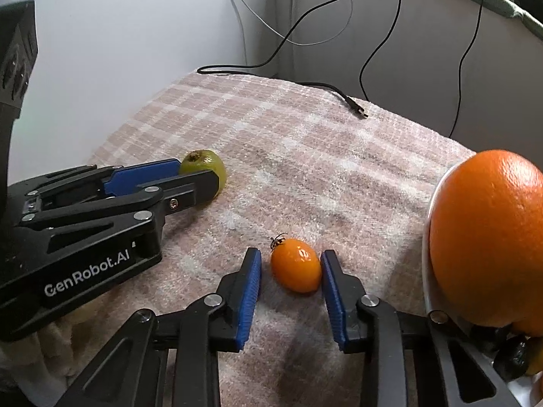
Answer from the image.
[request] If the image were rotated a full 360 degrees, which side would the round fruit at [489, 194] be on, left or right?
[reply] right
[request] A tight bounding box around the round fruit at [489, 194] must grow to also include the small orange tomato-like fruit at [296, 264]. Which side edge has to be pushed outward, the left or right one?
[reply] left
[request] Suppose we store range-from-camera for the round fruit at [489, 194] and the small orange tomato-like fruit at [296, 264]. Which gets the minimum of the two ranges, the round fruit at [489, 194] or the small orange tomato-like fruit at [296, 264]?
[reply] the round fruit
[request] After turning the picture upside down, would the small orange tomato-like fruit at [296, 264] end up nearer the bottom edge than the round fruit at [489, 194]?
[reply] no
